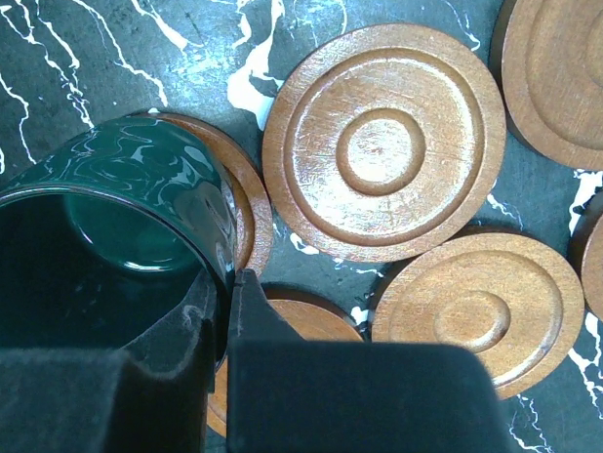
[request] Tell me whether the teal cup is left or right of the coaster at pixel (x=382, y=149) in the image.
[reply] left
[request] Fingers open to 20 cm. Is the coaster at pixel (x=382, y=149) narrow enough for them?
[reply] Yes.
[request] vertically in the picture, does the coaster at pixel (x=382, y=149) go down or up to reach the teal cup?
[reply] down
